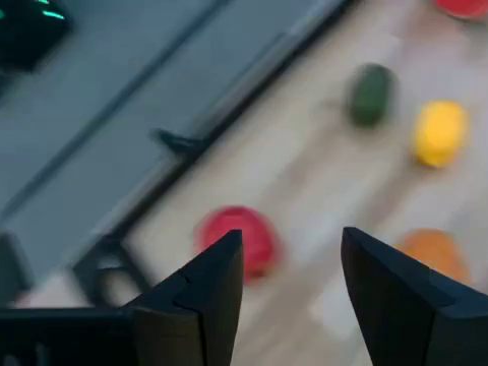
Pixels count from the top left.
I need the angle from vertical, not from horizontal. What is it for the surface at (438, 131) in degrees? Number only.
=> 81
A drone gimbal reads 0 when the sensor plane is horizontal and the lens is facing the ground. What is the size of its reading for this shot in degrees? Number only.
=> 31
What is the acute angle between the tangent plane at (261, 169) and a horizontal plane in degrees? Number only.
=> 0
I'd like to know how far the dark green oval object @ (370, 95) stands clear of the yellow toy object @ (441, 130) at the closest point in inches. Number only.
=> 1.4
